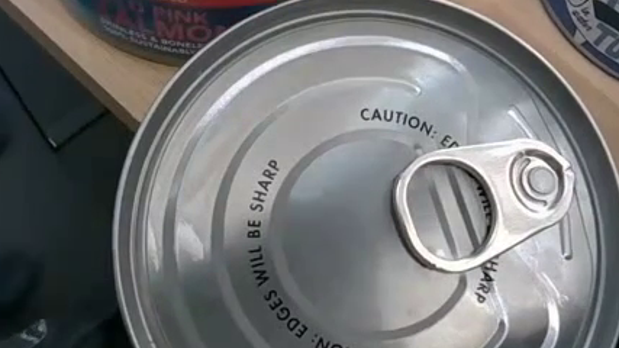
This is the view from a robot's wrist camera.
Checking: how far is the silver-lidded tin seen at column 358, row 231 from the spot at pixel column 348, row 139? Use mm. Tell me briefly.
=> That's roughly 17 millimetres.
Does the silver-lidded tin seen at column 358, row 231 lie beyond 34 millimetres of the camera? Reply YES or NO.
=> YES
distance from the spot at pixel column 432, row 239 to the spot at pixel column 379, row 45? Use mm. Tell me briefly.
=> roughly 38 millimetres
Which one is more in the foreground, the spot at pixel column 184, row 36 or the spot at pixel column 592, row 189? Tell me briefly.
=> Should be the spot at pixel column 592, row 189.
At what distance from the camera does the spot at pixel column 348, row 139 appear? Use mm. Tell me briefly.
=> Depth: 86 millimetres.
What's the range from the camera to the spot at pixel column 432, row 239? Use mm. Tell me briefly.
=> 81 millimetres, roughly.
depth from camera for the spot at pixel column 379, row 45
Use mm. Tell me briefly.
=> About 92 millimetres from the camera.
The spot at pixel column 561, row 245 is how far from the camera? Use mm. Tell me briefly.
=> Its depth is about 85 millimetres.
